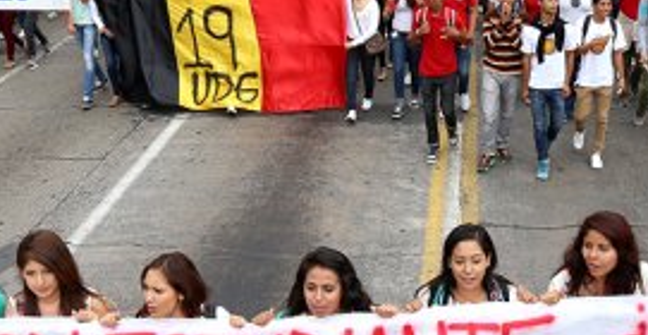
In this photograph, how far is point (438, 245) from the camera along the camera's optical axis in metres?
6.38

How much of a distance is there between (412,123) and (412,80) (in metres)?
0.62

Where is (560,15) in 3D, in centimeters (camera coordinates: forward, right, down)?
(787, 216, -139)

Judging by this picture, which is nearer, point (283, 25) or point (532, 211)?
point (532, 211)

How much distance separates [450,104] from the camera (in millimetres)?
7925

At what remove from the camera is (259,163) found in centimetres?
814

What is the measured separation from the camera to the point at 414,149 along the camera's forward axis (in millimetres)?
8262

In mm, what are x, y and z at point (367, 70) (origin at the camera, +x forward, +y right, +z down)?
(9322, 466, -1020)

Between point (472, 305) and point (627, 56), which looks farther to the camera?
point (627, 56)

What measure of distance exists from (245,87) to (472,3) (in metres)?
2.57

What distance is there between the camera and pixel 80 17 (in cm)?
981

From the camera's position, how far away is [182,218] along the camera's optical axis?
7136 millimetres

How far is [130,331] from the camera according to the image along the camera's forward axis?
11.4ft

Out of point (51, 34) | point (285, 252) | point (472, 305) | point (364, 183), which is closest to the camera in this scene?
point (472, 305)

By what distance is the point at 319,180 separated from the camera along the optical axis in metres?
7.67

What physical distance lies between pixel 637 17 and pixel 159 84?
509 cm

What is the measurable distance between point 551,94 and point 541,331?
427 centimetres

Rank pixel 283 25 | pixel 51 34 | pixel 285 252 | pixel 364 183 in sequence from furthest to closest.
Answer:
1. pixel 51 34
2. pixel 283 25
3. pixel 364 183
4. pixel 285 252

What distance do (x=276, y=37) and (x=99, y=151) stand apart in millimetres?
2059

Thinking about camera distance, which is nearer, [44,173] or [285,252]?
[285,252]

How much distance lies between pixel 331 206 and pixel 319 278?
3.67 meters

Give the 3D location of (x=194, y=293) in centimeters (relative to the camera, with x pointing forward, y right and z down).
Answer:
(370, -51, 50)

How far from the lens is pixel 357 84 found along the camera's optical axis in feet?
29.9
